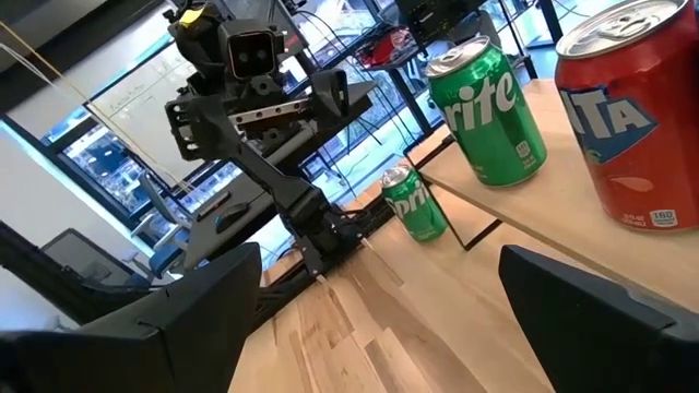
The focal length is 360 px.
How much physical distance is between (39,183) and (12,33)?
44.83 inches

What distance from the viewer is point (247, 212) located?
41.36 inches

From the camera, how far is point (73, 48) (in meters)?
2.818

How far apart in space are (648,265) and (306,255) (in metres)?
0.588

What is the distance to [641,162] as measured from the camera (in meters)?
0.182

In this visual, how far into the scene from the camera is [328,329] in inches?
21.67

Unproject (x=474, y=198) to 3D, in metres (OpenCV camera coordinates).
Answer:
(0.114, 0.002, 0.341)

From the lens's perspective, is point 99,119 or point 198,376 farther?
point 99,119

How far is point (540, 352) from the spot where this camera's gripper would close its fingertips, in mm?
46

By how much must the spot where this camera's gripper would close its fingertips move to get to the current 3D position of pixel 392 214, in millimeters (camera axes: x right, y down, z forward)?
(61, 17, 591)

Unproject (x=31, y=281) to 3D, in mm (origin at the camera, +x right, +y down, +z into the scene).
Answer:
(-483, 126, 520)

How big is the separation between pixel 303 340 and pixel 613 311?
556 mm

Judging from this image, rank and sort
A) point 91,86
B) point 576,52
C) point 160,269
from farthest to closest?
point 91,86, point 160,269, point 576,52

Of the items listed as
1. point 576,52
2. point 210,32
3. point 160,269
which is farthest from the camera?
point 160,269

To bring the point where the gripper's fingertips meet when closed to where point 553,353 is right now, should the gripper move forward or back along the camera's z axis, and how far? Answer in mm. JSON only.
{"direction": "back", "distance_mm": 26}

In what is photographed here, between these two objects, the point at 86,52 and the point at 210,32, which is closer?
the point at 210,32

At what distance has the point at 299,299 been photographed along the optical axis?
658mm

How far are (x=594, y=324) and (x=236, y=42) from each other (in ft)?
1.194

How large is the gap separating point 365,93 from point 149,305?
1.054 meters

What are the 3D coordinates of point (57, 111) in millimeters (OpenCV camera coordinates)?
(-2496, -706, 2918)

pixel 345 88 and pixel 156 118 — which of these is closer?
pixel 345 88

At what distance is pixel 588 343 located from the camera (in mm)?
72

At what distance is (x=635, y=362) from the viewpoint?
0.204ft

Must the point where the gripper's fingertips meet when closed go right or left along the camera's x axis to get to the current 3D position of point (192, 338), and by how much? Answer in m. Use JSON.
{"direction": "left", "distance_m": 0.042}

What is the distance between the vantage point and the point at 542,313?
86 millimetres

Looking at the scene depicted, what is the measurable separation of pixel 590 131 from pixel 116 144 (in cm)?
370.7

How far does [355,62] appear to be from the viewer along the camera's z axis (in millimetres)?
3273
